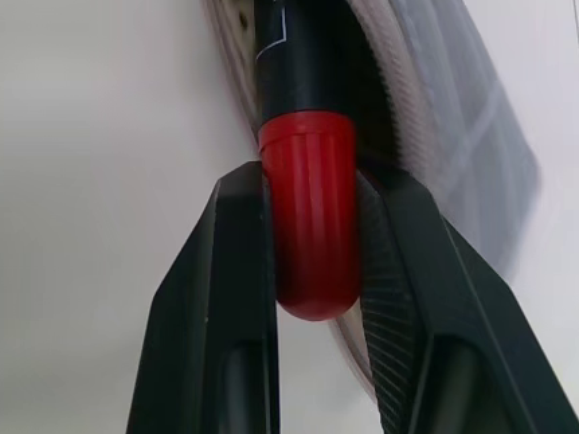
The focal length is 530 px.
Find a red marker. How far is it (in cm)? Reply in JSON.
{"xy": [308, 139], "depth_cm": 8.6}
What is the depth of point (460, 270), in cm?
6.5
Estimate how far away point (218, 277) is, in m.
0.065
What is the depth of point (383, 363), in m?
0.071
